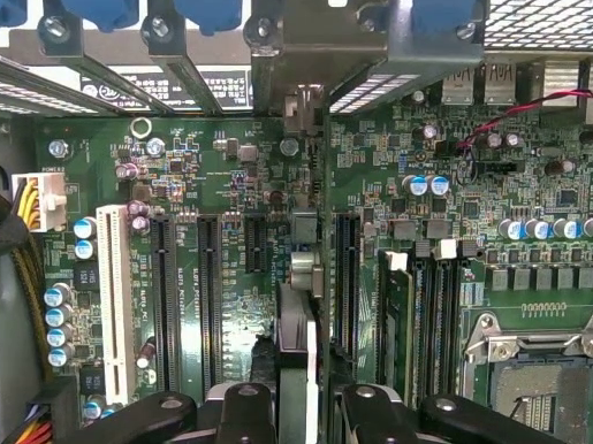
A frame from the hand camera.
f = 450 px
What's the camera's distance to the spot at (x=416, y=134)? The picture puts the spot at (x=416, y=134) at a depth of 0.204 metres.
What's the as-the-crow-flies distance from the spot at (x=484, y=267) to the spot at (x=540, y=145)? The spot at (x=540, y=145) lies at a distance from the spot at (x=484, y=267) of about 0.061 metres.
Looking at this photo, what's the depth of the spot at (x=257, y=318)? The camera is separated from the spot at (x=257, y=318) by 0.207 metres.
